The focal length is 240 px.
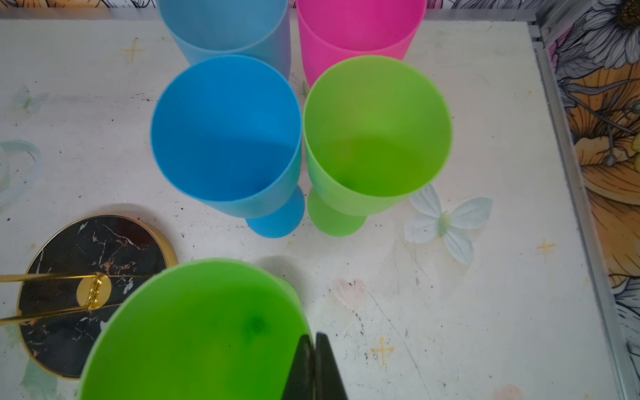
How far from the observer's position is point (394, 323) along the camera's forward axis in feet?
0.857

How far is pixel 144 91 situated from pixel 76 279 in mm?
232

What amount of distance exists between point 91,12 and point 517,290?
69.0 centimetres

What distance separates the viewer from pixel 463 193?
30.5cm

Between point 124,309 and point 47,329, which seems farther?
point 47,329

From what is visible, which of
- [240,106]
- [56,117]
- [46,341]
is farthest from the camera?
[56,117]

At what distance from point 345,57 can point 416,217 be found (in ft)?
0.670

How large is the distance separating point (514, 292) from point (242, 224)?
326 millimetres

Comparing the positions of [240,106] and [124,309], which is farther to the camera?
[240,106]

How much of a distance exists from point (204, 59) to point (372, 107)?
114 millimetres

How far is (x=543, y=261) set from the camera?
287 mm

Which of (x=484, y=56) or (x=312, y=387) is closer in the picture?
(x=312, y=387)

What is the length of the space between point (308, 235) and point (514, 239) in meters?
0.250

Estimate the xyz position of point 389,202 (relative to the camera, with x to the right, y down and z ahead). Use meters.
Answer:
(0.037, 0.002, 0.130)

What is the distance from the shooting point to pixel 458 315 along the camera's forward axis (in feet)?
0.875

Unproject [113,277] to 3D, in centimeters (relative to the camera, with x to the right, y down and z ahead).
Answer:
(-21.8, 7.6, 24.1)

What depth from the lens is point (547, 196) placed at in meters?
0.309

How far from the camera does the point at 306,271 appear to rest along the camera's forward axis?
27.1 centimetres

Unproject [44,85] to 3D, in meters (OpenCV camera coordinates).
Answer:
(-0.374, -0.146, 0.319)

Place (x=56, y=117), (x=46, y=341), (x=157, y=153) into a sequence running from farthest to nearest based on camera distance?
(x=56, y=117), (x=46, y=341), (x=157, y=153)

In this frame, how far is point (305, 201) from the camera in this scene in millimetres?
293

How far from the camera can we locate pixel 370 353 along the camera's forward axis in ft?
0.828

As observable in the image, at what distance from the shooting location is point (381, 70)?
152mm
